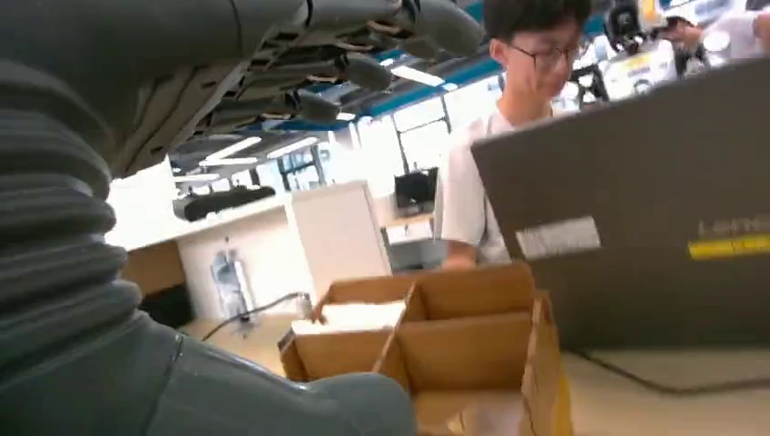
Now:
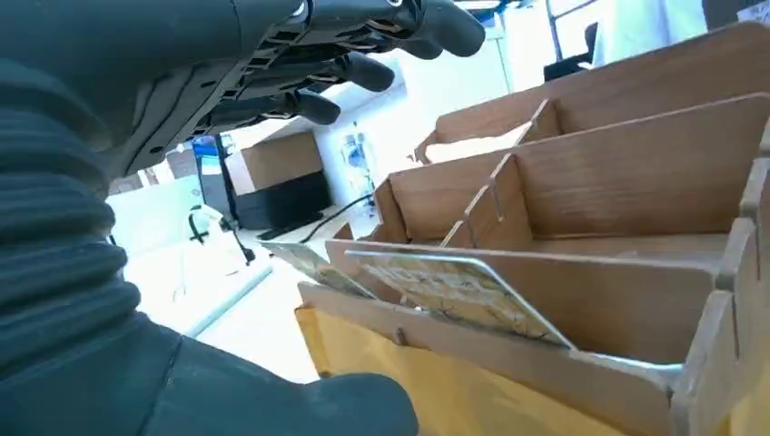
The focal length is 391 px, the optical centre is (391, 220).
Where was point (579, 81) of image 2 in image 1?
[435, 275]
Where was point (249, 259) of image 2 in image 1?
hidden
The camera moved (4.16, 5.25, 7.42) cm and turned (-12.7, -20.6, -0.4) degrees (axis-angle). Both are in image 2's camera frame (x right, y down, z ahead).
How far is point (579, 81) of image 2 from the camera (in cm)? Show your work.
In image 1: (435, 275)
Lens distortion: small
Corrected for the turn = (435, 275) rotated by (12.7, 20.6, 0.4) degrees = (590, 189)
Shift in y = 189 - 81 = 108 px
Pixels from centre = 189 - 220 = -31 px
Depth = (focal length * move down - pixels from centre * move ahead) / shift = (391 * 5.25 - (-31) * 7.42) / 108 = (2052.75 - (-230.02)) / 108 = 2282.77 / 108 = 21.1 cm
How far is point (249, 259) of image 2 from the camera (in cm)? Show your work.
In image 1: hidden, so can't triangulate
Estimated depth ≈ 53.7 cm
